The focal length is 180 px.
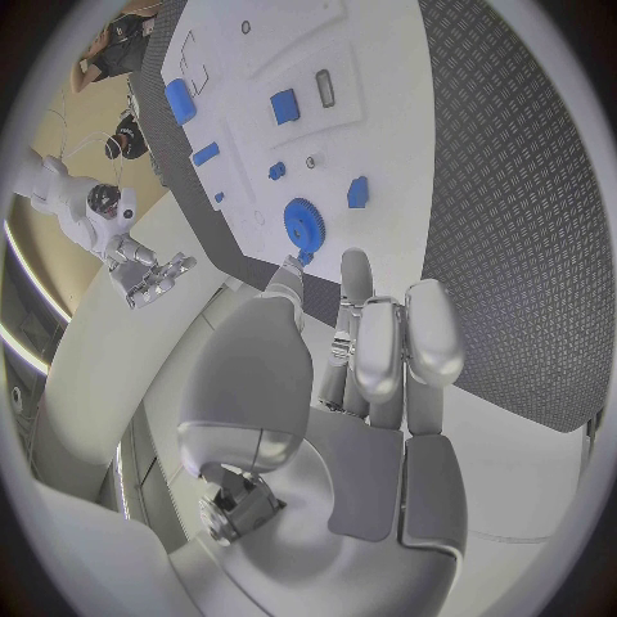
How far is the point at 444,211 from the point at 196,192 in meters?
0.510

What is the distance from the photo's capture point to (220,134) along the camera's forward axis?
0.170m

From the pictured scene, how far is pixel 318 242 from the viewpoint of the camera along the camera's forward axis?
0.689 feet

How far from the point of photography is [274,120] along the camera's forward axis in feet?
0.434

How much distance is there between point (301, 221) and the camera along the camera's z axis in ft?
0.657

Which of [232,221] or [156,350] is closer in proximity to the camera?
[232,221]

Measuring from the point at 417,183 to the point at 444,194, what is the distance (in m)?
0.024

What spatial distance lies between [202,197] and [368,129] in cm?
41.8

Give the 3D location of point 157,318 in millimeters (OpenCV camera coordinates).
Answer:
(-1239, 44, 1076)

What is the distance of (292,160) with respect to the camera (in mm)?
162

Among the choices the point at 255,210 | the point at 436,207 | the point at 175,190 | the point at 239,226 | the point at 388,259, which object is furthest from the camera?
the point at 175,190

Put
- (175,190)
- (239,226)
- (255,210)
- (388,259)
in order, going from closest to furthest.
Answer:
(388,259)
(255,210)
(239,226)
(175,190)

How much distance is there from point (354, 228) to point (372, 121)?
0.091m

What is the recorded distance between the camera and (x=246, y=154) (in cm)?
18.8

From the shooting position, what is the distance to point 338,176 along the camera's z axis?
148 mm

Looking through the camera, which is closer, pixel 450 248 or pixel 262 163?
pixel 450 248

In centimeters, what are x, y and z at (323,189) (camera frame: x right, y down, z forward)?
(1.2, -10.3, 16.8)

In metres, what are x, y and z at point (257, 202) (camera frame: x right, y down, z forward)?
(-0.084, -0.135, 0.243)

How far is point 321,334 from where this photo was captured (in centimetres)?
101.5

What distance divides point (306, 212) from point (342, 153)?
73 mm

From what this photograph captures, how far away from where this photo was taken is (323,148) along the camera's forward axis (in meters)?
0.134

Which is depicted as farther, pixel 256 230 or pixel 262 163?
pixel 256 230

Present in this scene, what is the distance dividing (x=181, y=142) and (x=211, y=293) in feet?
4.774
